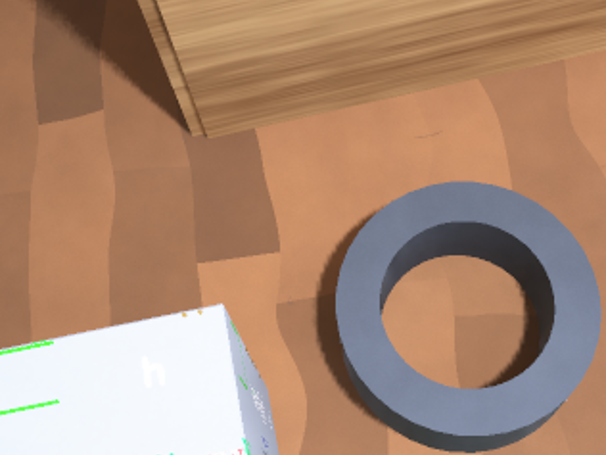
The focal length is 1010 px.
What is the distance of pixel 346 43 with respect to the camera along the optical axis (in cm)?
47.6

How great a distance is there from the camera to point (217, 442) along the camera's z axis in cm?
33.4

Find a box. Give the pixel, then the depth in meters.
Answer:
(119, 440), 0.337 meters

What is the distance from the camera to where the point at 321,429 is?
0.48 metres

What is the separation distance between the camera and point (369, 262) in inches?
17.97

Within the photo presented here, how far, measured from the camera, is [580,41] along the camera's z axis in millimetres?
523

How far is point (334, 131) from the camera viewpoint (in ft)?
1.75

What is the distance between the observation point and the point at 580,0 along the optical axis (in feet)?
1.59

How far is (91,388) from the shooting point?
1.127 ft
